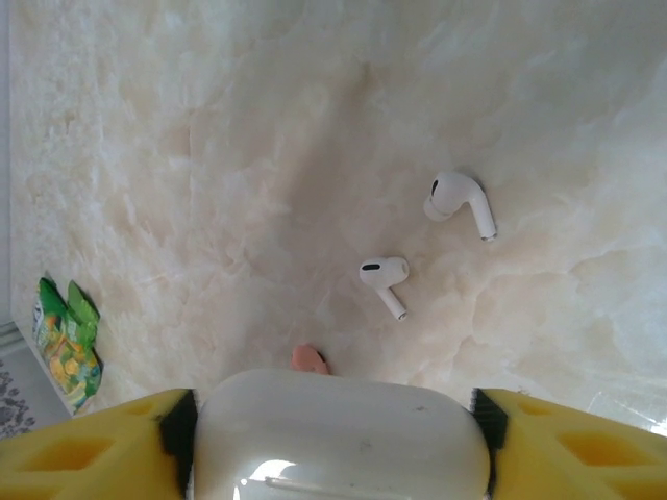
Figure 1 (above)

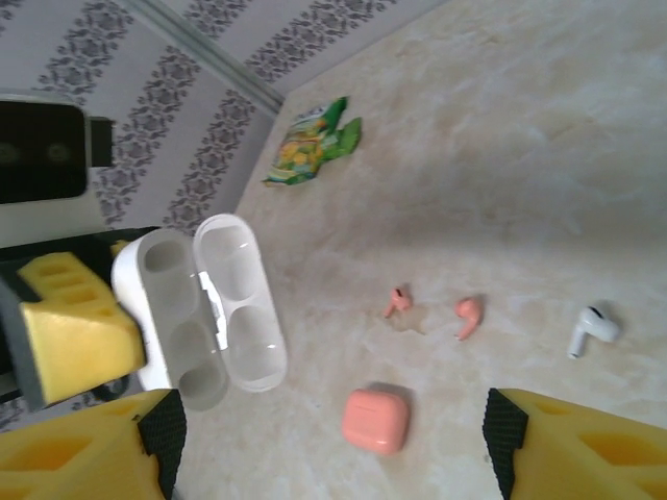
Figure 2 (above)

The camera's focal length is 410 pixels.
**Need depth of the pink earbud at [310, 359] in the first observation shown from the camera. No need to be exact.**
24 cm

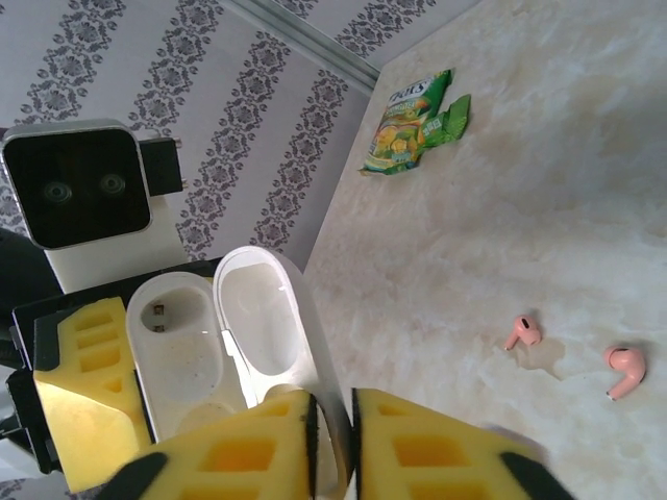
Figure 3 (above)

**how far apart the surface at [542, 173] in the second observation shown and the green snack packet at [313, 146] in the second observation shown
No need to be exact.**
37 cm

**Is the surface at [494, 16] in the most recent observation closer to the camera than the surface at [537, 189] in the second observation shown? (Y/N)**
N

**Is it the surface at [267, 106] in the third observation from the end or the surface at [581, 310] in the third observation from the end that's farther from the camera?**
the surface at [267, 106] in the third observation from the end

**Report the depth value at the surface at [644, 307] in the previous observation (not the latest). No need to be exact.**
23 cm

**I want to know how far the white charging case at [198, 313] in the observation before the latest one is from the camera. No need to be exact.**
13 cm

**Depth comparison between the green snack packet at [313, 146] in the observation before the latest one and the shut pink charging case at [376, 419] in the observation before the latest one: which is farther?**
the green snack packet

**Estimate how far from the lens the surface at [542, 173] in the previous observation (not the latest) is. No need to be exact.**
32 cm

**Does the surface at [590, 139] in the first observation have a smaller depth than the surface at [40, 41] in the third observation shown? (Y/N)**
Y

